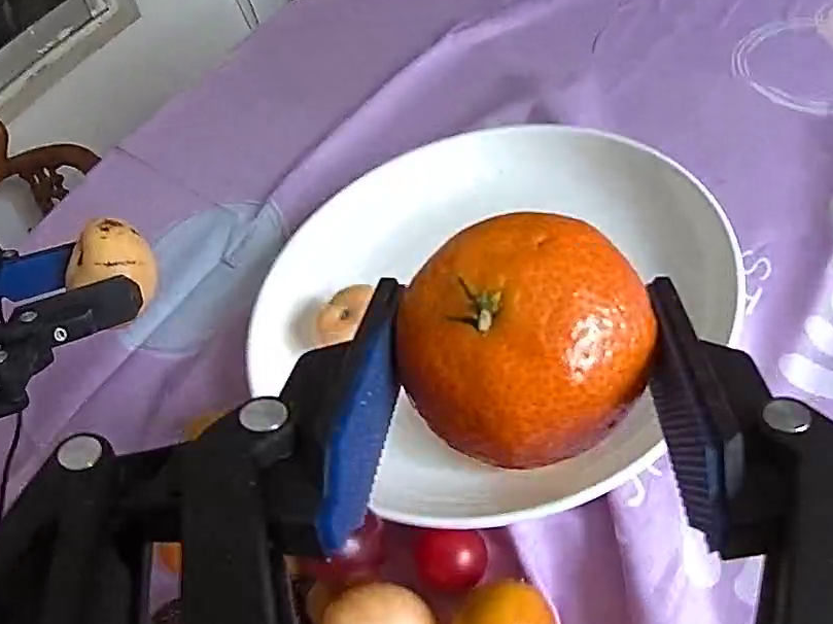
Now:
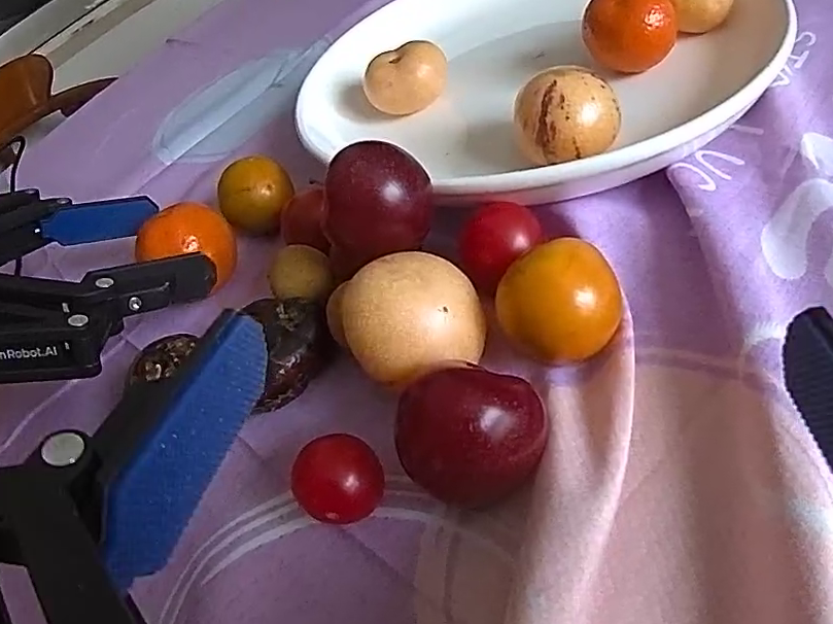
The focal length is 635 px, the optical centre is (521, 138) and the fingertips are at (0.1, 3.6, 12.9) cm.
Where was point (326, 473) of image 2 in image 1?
out of view
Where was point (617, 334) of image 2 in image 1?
out of view
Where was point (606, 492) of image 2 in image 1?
out of view
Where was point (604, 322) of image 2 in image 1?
out of view
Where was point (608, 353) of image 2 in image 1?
out of view
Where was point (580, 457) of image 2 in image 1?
out of view
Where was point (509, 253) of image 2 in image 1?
[459, 573]
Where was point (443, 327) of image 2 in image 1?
out of view
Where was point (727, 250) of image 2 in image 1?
[644, 582]
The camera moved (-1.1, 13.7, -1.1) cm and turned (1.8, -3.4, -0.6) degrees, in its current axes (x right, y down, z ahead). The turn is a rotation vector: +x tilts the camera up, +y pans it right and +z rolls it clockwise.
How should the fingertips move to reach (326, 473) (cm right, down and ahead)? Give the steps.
Match in image 1: out of view, so can't triangulate
Estimated depth ≈ 15.1 cm
Right of the camera ≈ -5.4 cm
Down from the camera ≈ 9.2 cm
From the fingertips = (right, down, depth) - fingertips = (-5.4, 9.2, 15.1) - (0.1, 3.6, 12.9) = (-5.5, 5.6, 2.2) cm
Would closing now pinch that exact spot? no
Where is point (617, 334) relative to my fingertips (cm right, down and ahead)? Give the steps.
Match in image 1: out of view, so can't triangulate
Estimated depth ≈ 18.7 cm
Right of the camera ≈ 2.9 cm
Down from the camera ≈ 6.0 cm
From the fingertips = (right, down, depth) - fingertips = (2.9, 6.0, 18.7) - (0.1, 3.6, 12.9) = (2.8, 2.4, 5.8) cm
Would closing now pinch that exact spot? no
